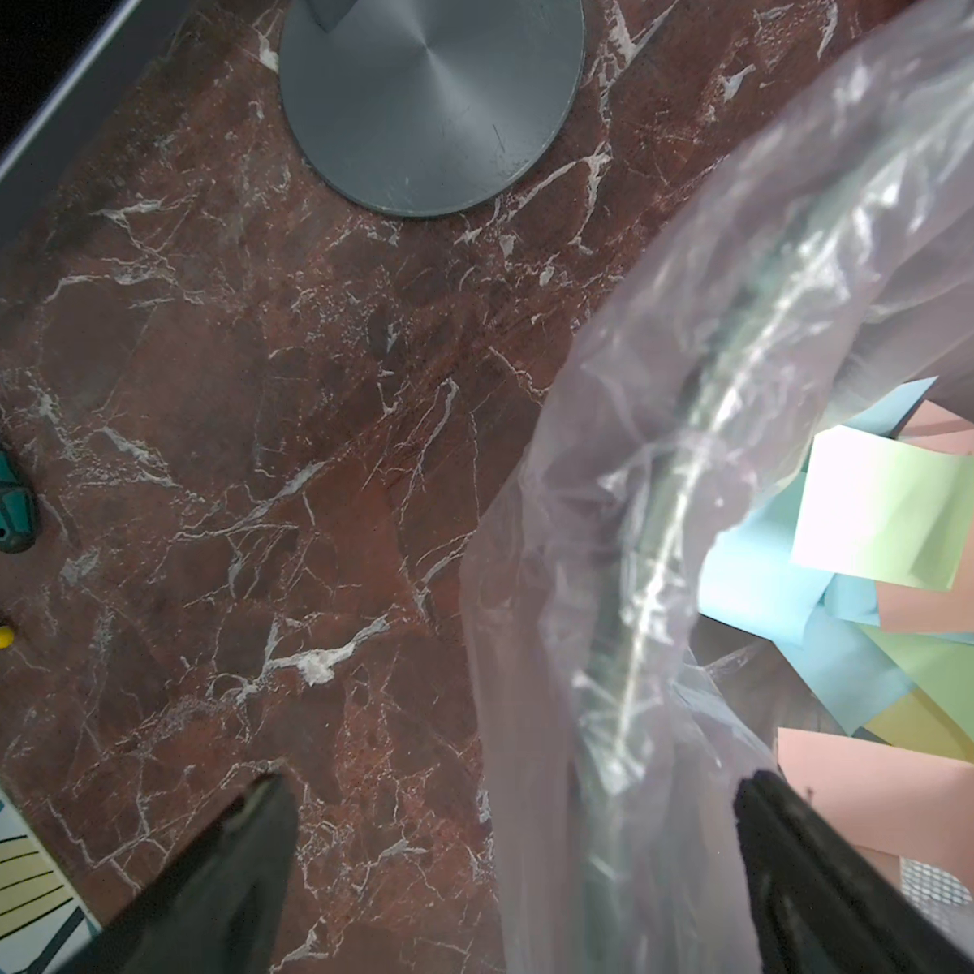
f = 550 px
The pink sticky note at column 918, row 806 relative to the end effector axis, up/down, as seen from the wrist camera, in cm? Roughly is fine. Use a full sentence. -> Viewed through the wrist-mounted camera, the pink sticky note at column 918, row 806 is displaced vertically from the gripper's boresight by 11 cm down.
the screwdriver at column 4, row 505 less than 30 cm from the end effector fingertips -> No
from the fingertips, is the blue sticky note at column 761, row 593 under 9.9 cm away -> No
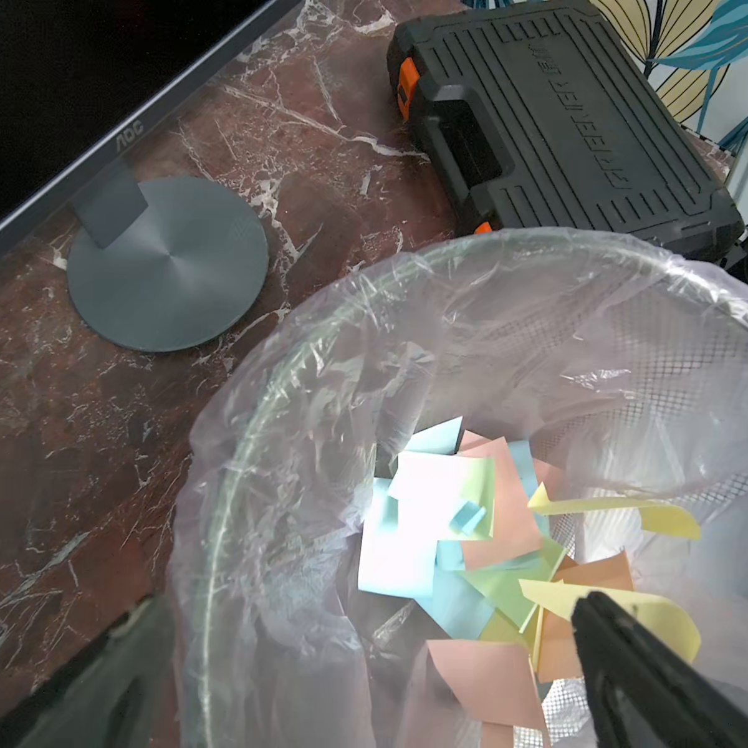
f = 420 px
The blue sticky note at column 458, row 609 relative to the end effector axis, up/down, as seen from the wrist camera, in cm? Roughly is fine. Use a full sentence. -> Viewed through the wrist-mounted camera, the blue sticky note at column 458, row 609 is displaced vertically from the gripper's boresight by 17 cm down.
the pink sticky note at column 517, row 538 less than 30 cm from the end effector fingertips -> Yes
